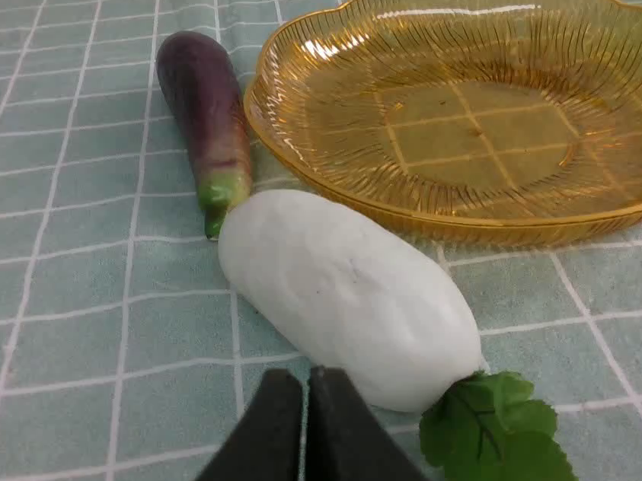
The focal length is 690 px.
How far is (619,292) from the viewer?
0.295 metres

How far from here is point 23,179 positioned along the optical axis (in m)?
0.378

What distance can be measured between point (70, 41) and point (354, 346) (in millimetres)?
386

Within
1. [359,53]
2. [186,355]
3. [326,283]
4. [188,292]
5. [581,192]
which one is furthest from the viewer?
[359,53]

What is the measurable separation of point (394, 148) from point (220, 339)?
159 mm

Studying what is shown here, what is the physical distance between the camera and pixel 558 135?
38.4cm

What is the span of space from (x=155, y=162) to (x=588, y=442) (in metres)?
0.259

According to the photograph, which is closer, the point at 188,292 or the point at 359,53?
the point at 188,292

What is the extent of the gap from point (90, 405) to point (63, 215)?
12.7 cm

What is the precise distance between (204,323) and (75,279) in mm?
71

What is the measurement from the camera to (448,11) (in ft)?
1.448

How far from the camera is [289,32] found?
0.408m

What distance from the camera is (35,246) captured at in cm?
33.4

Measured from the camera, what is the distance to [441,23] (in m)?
0.441

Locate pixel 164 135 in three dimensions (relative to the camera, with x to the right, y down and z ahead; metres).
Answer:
(-0.093, -0.062, 0.405)

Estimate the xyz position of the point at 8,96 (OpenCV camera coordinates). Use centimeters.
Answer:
(-20.7, -9.6, 45.0)

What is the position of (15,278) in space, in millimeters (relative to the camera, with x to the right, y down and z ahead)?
(-143, 18, 317)

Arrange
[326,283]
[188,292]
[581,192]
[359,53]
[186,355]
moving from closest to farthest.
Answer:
1. [326,283]
2. [186,355]
3. [188,292]
4. [581,192]
5. [359,53]

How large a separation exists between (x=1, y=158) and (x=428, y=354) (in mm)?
290

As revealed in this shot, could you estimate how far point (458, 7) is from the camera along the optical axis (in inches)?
17.38

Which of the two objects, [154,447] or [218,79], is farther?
[218,79]

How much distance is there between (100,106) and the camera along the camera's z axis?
0.434 meters

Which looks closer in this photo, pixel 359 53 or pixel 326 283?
pixel 326 283
